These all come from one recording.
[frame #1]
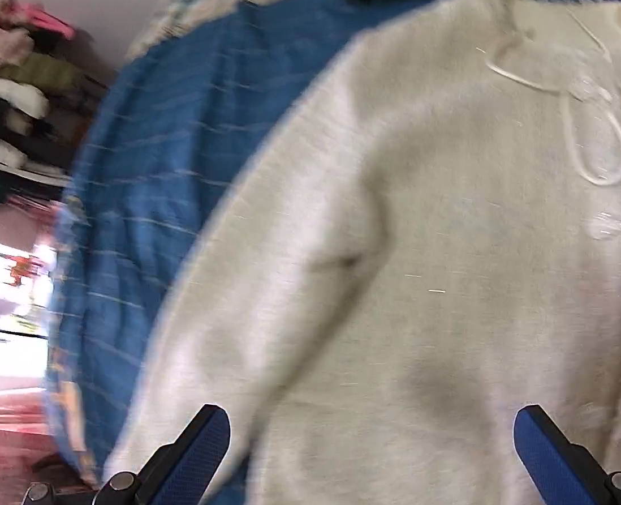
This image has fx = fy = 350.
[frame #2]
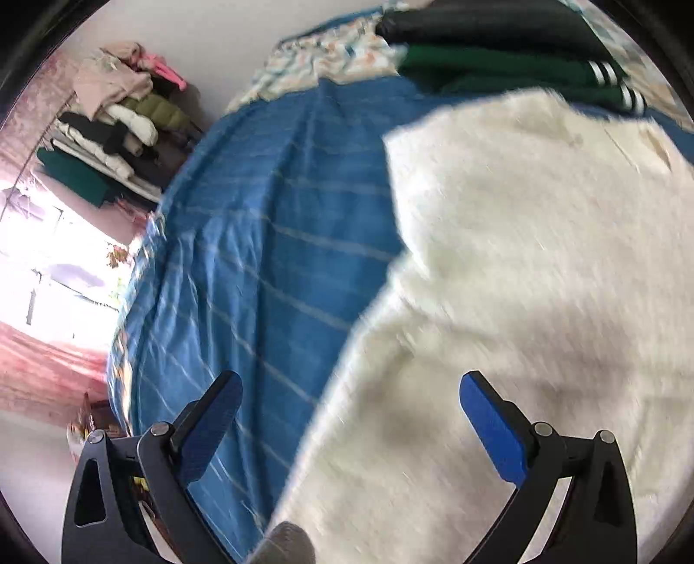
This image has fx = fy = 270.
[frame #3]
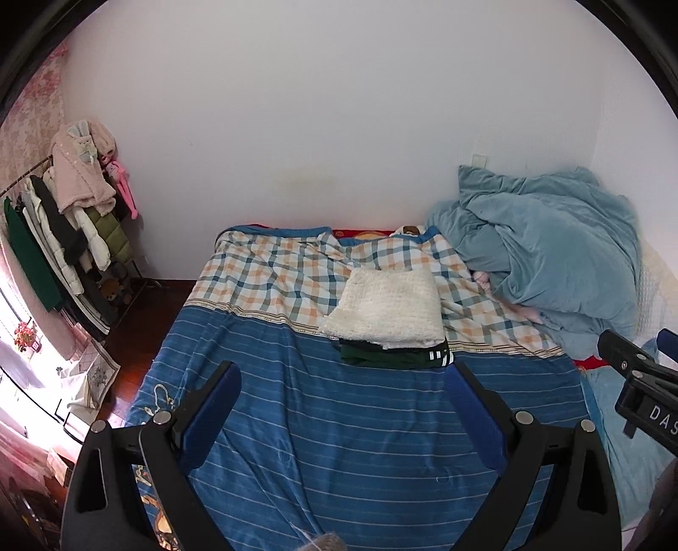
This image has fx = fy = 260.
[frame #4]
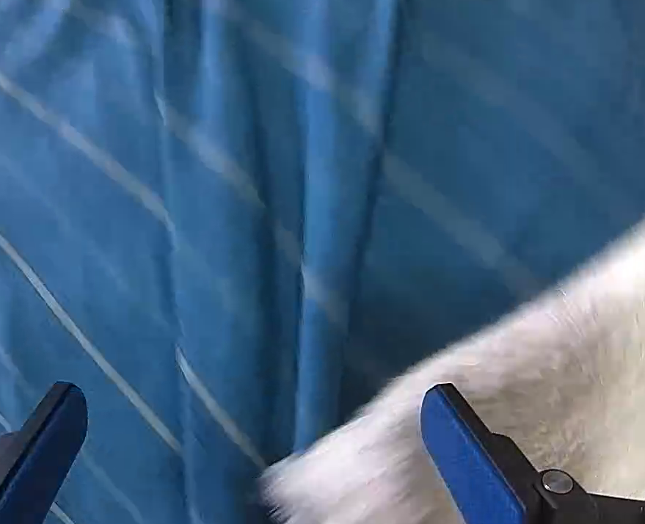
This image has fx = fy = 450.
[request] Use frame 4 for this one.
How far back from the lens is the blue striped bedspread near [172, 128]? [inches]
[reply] It's about 7.3 inches away.
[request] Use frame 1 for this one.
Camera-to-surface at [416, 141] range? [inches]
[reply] Close to 9.5 inches.
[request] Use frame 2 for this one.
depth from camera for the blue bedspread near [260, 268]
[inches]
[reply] Depth: 11.0 inches.
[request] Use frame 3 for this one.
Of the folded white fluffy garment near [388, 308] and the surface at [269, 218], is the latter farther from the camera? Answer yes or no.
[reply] yes
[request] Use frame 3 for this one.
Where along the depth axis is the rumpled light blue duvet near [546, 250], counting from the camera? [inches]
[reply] 25.0 inches, roughly.
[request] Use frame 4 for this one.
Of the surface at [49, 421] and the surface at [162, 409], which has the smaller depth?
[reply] The surface at [49, 421].
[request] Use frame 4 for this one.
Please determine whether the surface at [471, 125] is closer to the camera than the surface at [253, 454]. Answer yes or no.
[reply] no
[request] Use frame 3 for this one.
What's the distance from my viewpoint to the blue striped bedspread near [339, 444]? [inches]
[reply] Around 22.2 inches.
